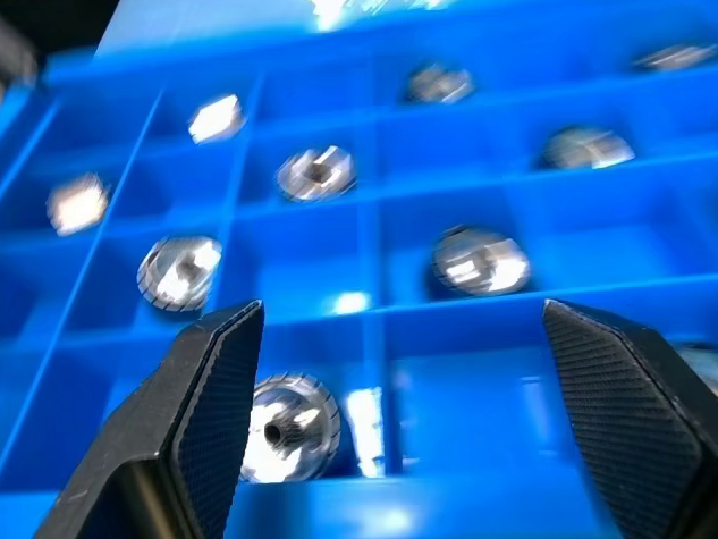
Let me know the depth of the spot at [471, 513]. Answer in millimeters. Approximately 84 mm
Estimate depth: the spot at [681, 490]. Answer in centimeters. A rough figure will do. Approximately 6 cm
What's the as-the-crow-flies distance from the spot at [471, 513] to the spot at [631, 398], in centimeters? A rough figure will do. Approximately 4 cm
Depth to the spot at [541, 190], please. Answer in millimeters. Approximately 155 mm
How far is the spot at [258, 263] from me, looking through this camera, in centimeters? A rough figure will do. Approximately 18 cm
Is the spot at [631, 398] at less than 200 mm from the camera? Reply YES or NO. YES
